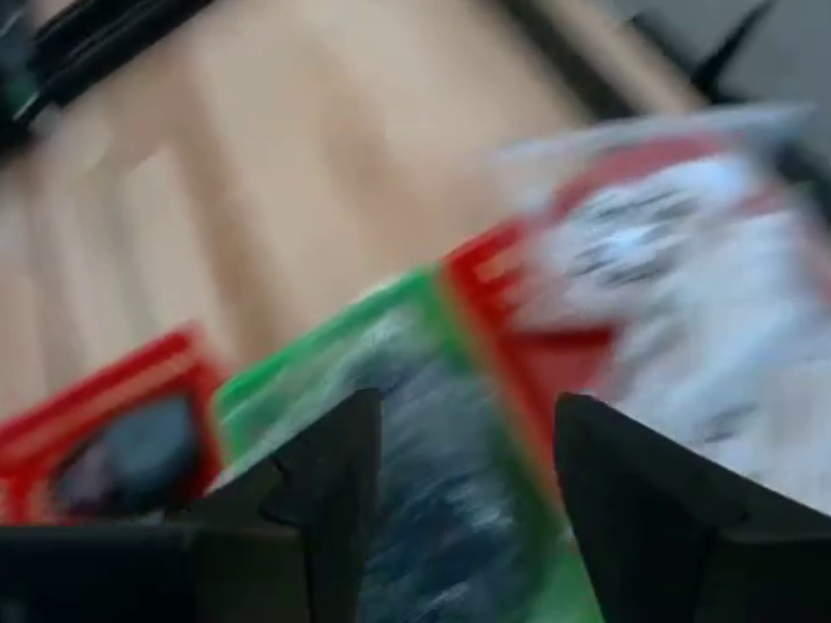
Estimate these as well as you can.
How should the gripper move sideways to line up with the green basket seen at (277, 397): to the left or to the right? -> left
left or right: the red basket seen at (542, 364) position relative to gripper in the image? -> right
